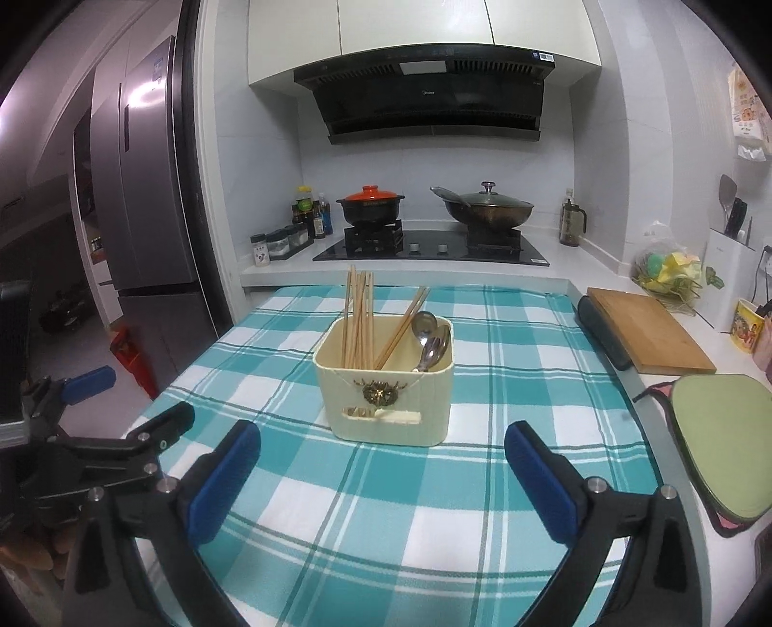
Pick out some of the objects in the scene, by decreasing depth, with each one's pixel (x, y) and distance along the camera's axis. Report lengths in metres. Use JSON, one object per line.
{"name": "black gas stove", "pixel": [390, 241], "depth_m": 0.991}
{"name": "black pot with orange lid", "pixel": [372, 208], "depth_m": 0.944}
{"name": "wooden chopstick", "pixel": [421, 294], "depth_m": 0.405}
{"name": "metal spoon", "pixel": [424, 324], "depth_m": 0.391}
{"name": "metal spoon", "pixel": [436, 346], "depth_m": 0.370}
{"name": "cream plastic utensil holder", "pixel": [419, 415], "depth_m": 0.341}

